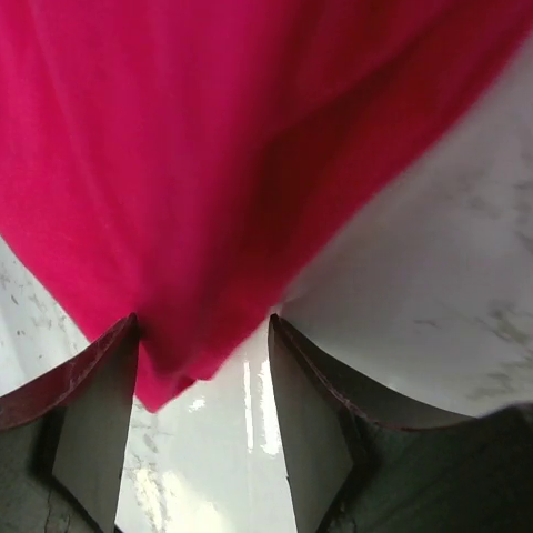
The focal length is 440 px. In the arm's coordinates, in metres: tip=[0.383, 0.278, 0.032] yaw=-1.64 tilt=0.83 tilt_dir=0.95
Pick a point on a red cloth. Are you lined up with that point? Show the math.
Red cloth: pixel (279, 132)
Spot straight below the gripper: (203, 328)
Gap right in the image: about 0.032 m
Gap up in the image: about 0.069 m
Image right, in the arm's axes = (cos(yaw), sin(yaw)) = (cos(-1.64), sin(-1.64)) = (-0.069, -0.998)
Image up, in the arm's axes = (-sin(yaw), cos(yaw)) = (0.998, -0.069)
Move = gap right * image right + gap up * image up = 0.032 * (-0.069, -0.998) + 0.069 * (0.998, -0.069) = (0.067, -0.037) m
Target = tip + move = (0.383, 0.278) + (0.067, -0.037) = (0.450, 0.241) m
Length of the move = sqrt(0.067^2 + (-0.037)^2) = 0.077 m
Lined up (within 0.02 m)? 0.077 >= 0.02, so no
